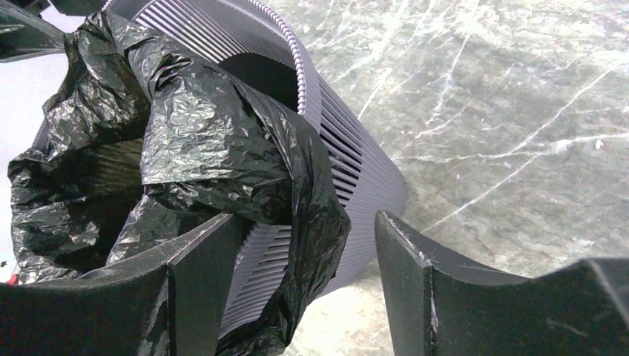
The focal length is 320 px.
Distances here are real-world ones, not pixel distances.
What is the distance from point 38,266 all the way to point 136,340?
237 mm

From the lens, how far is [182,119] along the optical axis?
141 millimetres

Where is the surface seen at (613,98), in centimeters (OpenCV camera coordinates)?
(30.8, -8.2, 33.5)

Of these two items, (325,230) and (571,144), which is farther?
(571,144)

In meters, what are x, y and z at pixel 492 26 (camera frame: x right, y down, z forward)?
(0.220, -0.192, 0.407)

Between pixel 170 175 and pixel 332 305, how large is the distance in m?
0.357

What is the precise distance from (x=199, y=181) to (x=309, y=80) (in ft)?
0.242

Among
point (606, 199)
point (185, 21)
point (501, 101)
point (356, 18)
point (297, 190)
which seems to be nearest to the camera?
point (297, 190)

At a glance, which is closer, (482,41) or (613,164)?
(613,164)

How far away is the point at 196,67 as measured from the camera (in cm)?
14.7

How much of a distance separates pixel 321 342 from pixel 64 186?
34.6 cm

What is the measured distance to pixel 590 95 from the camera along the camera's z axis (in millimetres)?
345

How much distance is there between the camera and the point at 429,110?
424mm

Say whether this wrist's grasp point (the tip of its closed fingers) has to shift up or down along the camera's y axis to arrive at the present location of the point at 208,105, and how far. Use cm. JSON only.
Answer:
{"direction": "up", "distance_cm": 4.9}

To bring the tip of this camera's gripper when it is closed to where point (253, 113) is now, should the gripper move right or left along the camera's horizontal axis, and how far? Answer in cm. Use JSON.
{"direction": "left", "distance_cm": 2.4}

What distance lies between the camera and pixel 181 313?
86 mm

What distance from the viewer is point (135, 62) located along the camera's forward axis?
0.164 meters

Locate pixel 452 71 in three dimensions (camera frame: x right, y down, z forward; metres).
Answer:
(0.173, -0.137, 0.419)

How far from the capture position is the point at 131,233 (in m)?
0.154

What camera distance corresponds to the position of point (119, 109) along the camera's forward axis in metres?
0.254

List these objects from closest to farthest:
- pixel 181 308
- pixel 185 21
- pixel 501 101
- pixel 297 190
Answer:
pixel 181 308
pixel 297 190
pixel 185 21
pixel 501 101

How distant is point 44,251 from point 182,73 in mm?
205

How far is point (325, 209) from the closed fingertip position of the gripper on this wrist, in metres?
0.010

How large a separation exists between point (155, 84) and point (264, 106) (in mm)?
54

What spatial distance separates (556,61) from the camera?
0.365 metres

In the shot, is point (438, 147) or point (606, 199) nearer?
point (606, 199)

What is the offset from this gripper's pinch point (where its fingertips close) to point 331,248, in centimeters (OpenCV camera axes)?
(1.2, 1.9, 1.9)
